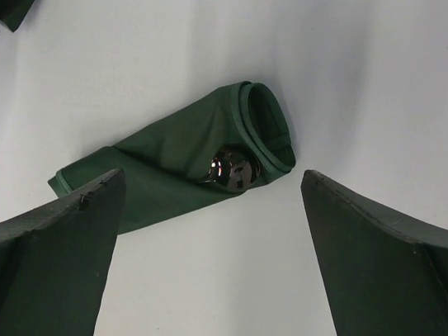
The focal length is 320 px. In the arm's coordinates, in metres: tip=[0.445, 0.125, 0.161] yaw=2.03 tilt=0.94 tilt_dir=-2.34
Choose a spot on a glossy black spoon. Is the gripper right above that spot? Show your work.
Glossy black spoon: pixel (233, 169)
Where the gripper would land: (279, 156)
Error right in the image ≈ -0.038 m
Error up in the image ≈ -0.011 m
Image right, in the arm's axes = (cos(yaw), sin(yaw)) = (cos(2.03), sin(2.03)) = (-0.443, 0.896)
Image up, in the arm's axes = (-sin(yaw), cos(yaw)) = (-0.896, -0.443)
Move = error right × image right + error up × image up = -0.038 × (-0.443, 0.896) + (-0.011) × (-0.896, -0.443) = (0.027, -0.029) m
Target = tip + move = (0.445, 0.125) + (0.027, -0.029) = (0.472, 0.096) m
Distance to move = √(0.027² + (-0.029)²) = 0.040 m
Lined up (within 0.02 m)? 0.040 ≥ 0.02, so no
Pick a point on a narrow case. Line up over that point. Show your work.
Narrow case: pixel (179, 157)
Where the gripper would land: (279, 156)
Error right in the image ≈ -0.096 m
Error up in the image ≈ -0.004 m
Image right, in the arm's axes = (cos(yaw), sin(yaw)) = (cos(2.03), sin(2.03)) = (-0.443, 0.896)
Image up, in the arm's axes = (-sin(yaw), cos(yaw)) = (-0.896, -0.443)
Move = error right × image right + error up × image up = -0.096 × (-0.443, 0.896) + (-0.004) × (-0.896, -0.443) = (0.046, -0.084) m
Target = tip + move = (0.445, 0.125) + (0.046, -0.084) = (0.491, 0.041) m
Distance to move = √(0.046² + (-0.084)²) = 0.096 m
Lined up already (within 0.02 m)? 0.096 ≥ 0.02, so no
